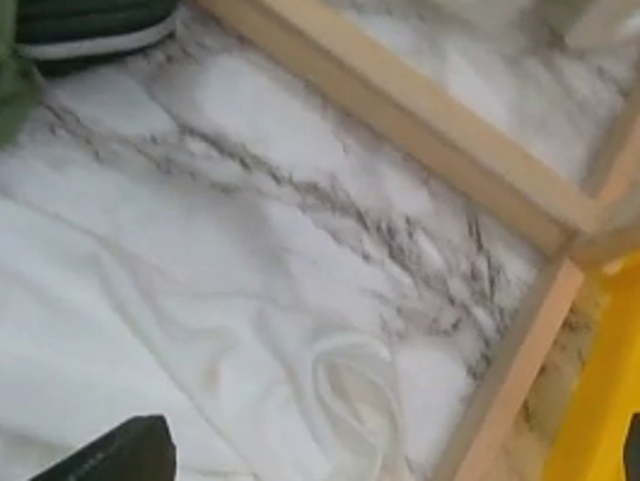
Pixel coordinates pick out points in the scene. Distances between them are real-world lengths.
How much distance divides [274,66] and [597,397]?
18.8 centimetres

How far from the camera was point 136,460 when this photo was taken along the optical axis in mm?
134

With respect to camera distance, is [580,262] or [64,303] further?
[580,262]

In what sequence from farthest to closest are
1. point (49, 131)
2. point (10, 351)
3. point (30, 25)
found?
1. point (49, 131)
2. point (30, 25)
3. point (10, 351)

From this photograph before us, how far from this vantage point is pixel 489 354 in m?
0.395

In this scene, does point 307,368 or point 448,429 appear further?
point 448,429

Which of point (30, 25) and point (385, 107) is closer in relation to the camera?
point (30, 25)

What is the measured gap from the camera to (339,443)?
1.157 feet

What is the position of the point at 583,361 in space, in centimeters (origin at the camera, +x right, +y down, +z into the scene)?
(11.6, 5.3, 40.6)

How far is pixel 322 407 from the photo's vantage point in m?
0.348

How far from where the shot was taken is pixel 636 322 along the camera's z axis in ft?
1.161

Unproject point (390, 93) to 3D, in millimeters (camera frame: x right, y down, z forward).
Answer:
(27, -56, 366)

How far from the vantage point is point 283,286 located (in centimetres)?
37.7

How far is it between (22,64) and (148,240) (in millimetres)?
75

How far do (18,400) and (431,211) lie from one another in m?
0.188

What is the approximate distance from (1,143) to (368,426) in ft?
0.546

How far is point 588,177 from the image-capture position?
43.3 cm

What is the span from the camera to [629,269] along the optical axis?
0.392 metres

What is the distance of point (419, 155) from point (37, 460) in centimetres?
19.3

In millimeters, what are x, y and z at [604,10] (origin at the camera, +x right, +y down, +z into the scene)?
(121, -97, 399)

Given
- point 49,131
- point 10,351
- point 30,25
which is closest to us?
point 10,351

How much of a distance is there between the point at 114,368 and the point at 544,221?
0.613 ft

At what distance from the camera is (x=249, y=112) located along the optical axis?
1.287 feet
